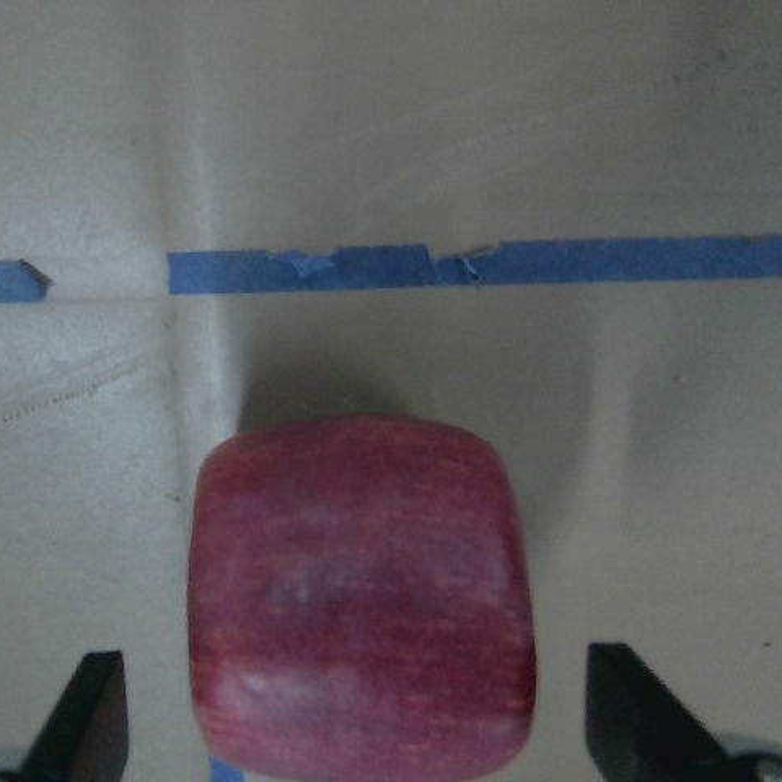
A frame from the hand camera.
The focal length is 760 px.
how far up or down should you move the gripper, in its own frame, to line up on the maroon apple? up: 1.9 cm
